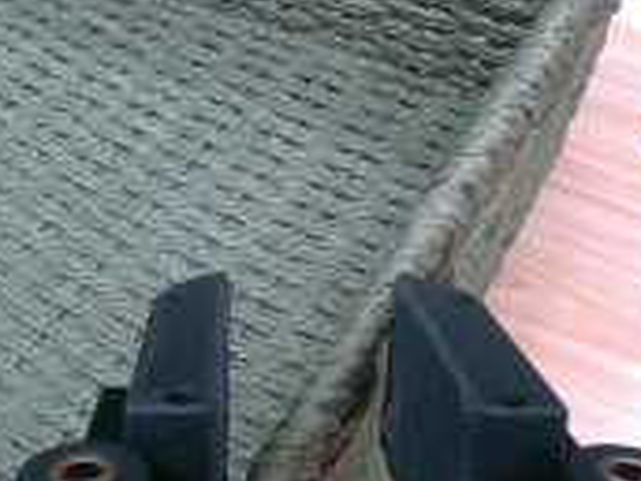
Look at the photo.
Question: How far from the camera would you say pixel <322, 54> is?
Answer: 307mm

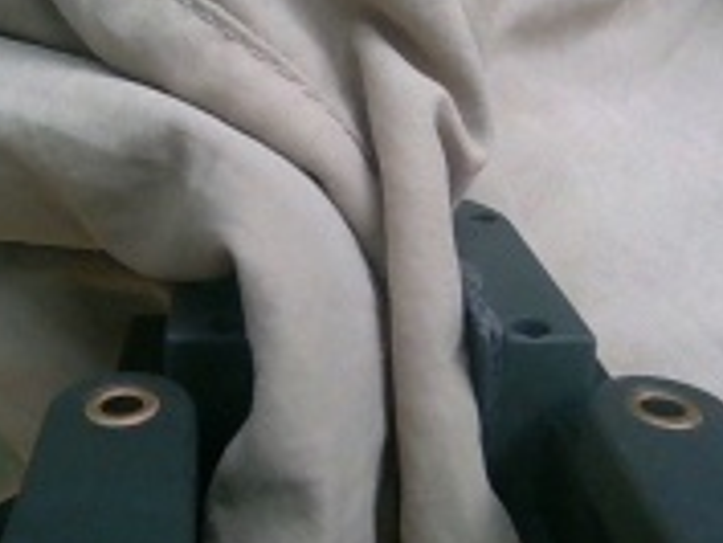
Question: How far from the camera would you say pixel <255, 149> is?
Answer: 83mm

